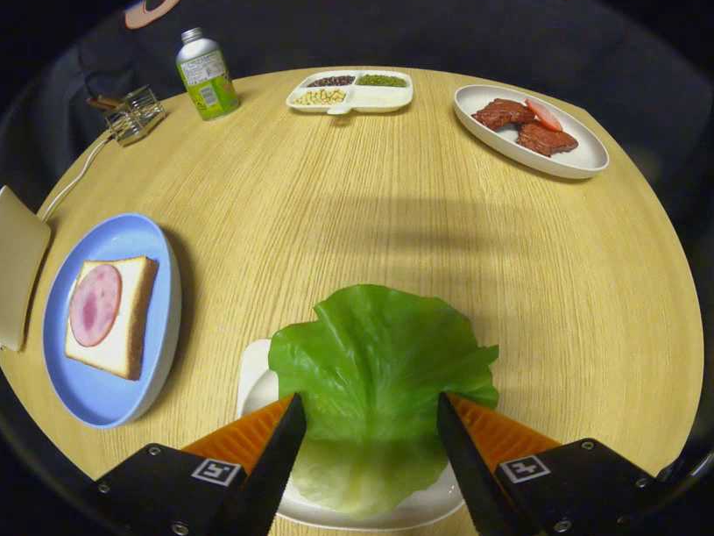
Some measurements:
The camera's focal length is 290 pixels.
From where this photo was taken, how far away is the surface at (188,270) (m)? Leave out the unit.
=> 0.208
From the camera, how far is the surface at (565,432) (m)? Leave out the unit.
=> 0.125
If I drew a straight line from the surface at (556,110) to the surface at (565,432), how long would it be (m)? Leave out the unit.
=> 0.426
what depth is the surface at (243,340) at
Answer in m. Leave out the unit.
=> 0.176
